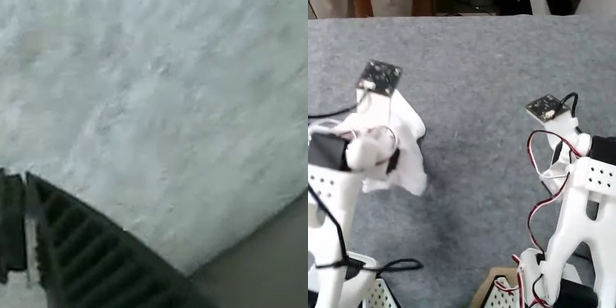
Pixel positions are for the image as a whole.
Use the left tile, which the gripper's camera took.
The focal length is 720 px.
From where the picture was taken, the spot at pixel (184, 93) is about 212 mm away.
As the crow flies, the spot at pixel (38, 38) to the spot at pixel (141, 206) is 64 mm.
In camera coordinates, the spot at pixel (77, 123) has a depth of 211 mm.
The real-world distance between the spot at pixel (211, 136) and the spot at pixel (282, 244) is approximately 45 mm.
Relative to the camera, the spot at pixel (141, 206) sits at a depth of 227 mm.
